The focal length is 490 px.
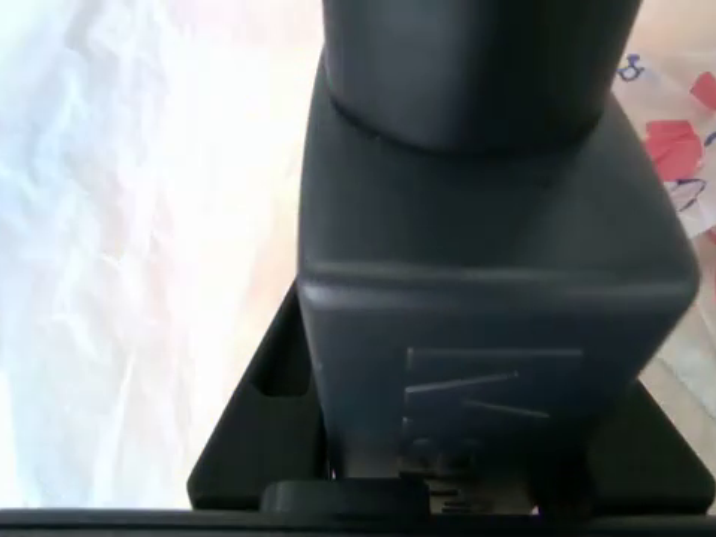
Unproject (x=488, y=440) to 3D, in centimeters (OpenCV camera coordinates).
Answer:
(1.9, 2.5, 6.9)

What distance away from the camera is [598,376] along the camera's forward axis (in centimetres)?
5.6

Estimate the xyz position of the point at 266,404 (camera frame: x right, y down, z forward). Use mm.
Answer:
(-14, 21, 76)

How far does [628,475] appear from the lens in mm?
69

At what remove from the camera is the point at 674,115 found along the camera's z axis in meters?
0.154

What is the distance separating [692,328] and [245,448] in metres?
0.110

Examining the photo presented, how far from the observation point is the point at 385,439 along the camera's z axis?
70mm

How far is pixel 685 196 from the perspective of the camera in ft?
0.452

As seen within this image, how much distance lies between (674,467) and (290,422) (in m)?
0.057

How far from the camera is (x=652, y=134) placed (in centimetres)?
15.4

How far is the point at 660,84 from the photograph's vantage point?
162 millimetres

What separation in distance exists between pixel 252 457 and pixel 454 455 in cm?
3.0

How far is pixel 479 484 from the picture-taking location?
0.080 m

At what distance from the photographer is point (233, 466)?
2.73 inches

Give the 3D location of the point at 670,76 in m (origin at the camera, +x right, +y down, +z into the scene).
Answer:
(0.109, -0.067, 0.162)
